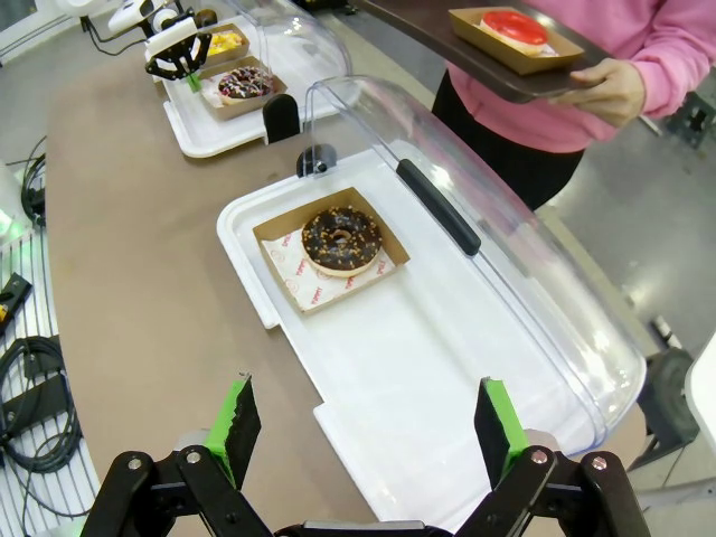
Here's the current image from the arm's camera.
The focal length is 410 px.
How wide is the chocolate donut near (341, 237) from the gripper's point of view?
Around 9.1 cm
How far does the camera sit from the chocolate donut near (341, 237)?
Around 47.8 cm
